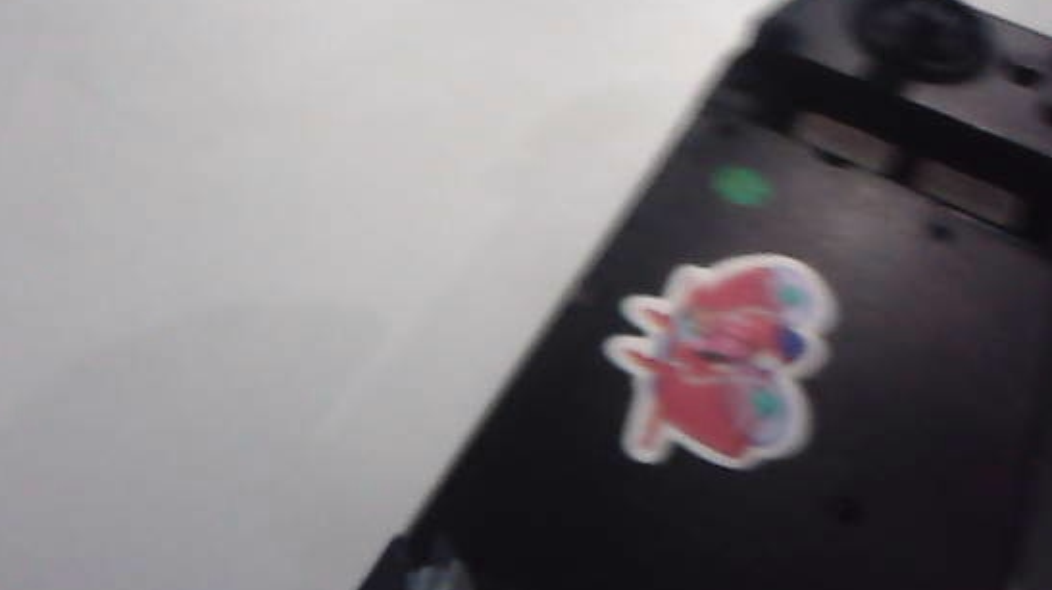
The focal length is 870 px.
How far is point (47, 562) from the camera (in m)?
0.136
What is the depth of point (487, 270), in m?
0.182
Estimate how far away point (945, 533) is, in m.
0.136
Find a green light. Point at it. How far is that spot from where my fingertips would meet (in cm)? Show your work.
Where the fingertips would meet: pixel (415, 571), depth ≈ 9.5 cm
Green light: pixel (739, 185), depth ≈ 17.3 cm
Forward = object depth − fingertip depth = 17.3 − 9.5 = 7.8 cm
Right of the fingertips ≈ 5.6 cm
Down from the fingertips ≈ -4.5 cm
Total distance = √(forward² + right² + down²) = √(7.8² + 5.6² + (-4.5)²) = 10.6 cm
